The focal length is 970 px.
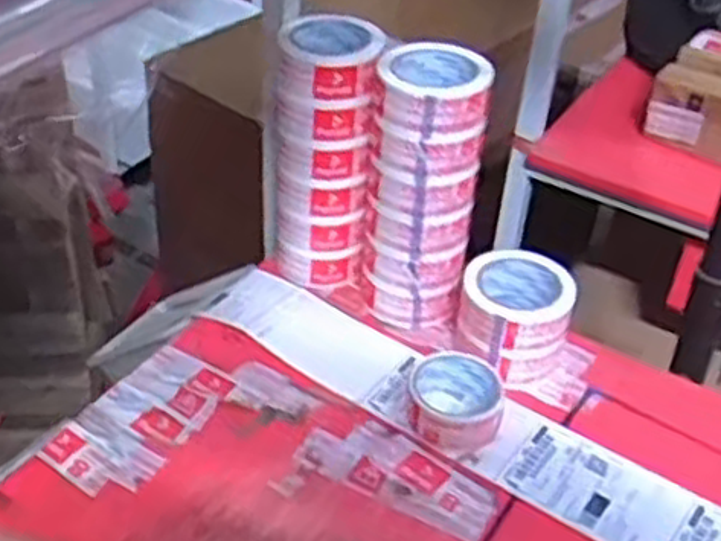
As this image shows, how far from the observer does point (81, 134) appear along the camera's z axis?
2570 mm

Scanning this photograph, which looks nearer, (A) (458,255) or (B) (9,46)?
(B) (9,46)

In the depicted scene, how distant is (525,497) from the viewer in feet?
2.93

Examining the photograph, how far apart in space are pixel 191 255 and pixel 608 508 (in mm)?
1219

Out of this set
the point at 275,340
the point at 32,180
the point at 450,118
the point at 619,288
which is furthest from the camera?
the point at 619,288

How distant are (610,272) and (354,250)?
28.80 inches

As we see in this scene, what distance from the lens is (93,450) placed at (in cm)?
90.1

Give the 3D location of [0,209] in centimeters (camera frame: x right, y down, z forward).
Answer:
(-45.8, -7.8, 120.2)

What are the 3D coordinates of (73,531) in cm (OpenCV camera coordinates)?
(-24.9, 22.7, 82.7)

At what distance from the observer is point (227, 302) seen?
1.08 m

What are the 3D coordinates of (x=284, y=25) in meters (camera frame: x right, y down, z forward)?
(-0.079, -0.252, 0.995)

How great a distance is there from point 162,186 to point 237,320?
34.50 inches

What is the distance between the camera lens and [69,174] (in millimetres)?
1225

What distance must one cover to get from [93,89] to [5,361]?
1.28m

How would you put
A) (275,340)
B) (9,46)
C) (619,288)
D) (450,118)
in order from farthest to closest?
(619,288), (275,340), (450,118), (9,46)

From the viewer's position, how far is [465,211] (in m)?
0.99

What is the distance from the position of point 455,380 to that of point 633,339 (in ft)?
2.62

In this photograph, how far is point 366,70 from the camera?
942mm

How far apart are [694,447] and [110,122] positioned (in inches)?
76.68

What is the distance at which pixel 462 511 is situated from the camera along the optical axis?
0.88 m

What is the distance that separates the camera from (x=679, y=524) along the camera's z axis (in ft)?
2.89

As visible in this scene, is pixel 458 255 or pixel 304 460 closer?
pixel 304 460

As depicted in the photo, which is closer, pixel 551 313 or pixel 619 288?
pixel 551 313
